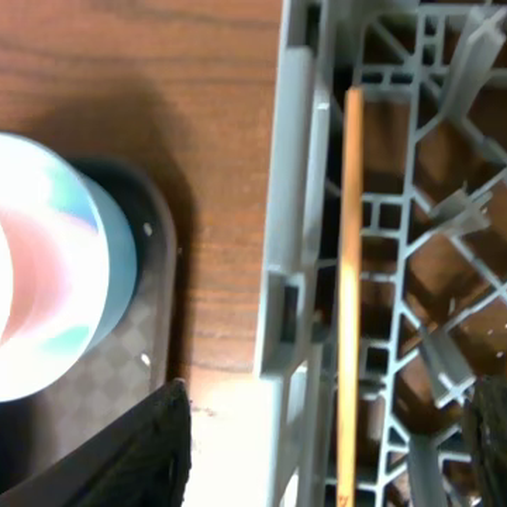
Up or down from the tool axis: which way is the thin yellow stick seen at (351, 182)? up
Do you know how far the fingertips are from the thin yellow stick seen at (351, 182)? 75 millimeters
